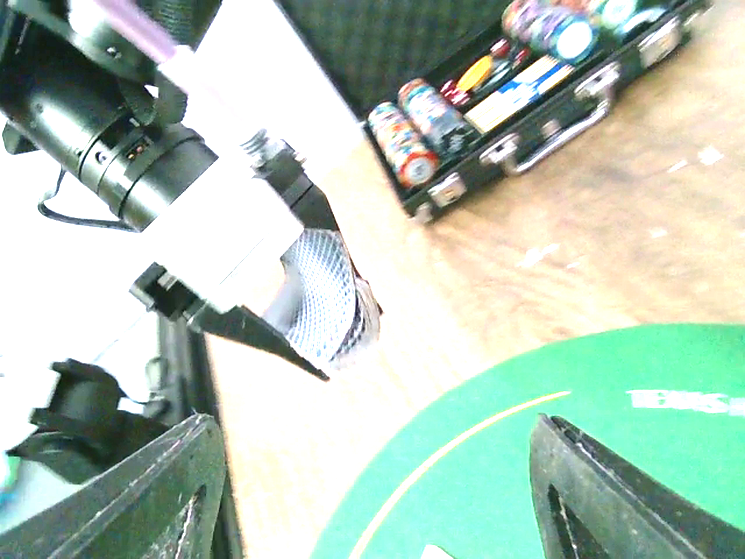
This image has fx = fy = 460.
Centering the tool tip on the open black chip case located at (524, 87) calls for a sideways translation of 141 mm right.
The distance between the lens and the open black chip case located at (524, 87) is 433 mm.
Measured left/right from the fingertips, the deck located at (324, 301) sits 24 mm left.
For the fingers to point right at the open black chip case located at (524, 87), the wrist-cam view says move up.
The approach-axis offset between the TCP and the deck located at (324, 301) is 111 mm.
